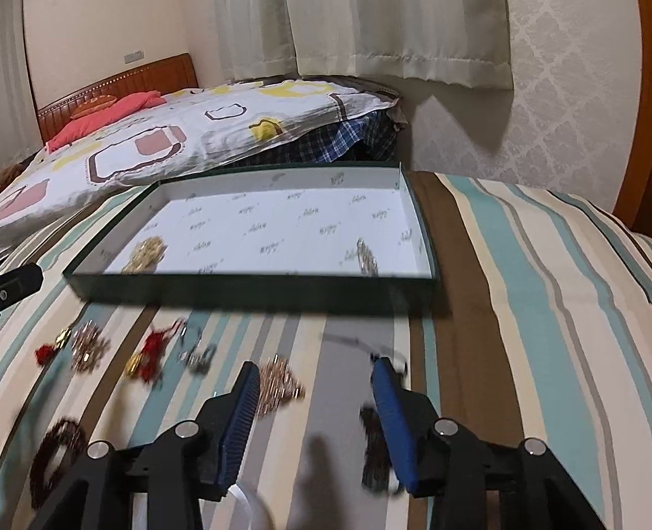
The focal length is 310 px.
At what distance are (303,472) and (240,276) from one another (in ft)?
0.419

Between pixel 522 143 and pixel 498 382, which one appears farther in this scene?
pixel 522 143

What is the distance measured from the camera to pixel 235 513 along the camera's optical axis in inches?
4.38

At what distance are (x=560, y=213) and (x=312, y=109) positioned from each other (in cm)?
68.6

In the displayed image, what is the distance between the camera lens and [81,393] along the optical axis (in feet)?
0.531

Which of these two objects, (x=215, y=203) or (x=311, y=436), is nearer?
(x=311, y=436)

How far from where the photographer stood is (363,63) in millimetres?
809

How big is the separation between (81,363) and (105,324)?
0.047m

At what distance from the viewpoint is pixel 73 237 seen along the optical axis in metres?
0.364

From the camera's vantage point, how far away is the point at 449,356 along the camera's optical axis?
18.1cm

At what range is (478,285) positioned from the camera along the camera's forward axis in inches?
9.02

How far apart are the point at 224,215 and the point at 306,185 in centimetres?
10.7

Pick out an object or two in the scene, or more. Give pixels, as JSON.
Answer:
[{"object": "dark red bead bracelet", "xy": [55, 453]}]

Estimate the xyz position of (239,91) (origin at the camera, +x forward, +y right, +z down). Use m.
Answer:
(1.150, -0.360, -0.753)

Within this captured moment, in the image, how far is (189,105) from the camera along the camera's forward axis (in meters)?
1.073

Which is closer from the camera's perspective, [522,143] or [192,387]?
[192,387]

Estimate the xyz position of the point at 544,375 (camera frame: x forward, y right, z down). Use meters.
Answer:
(0.158, 0.145, 0.068)

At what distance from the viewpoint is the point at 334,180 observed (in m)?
0.374
